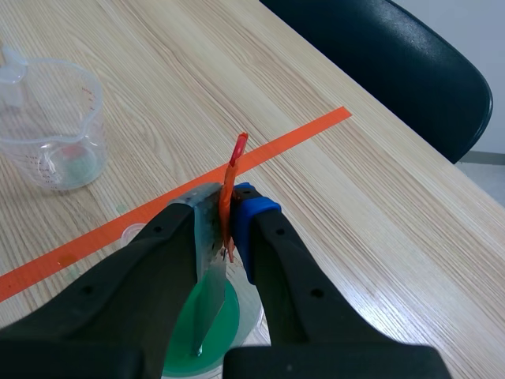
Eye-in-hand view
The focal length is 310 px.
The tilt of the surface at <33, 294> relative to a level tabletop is 0°.
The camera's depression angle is 56°.
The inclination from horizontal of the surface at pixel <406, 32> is 39°.
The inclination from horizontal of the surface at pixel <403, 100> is 61°.
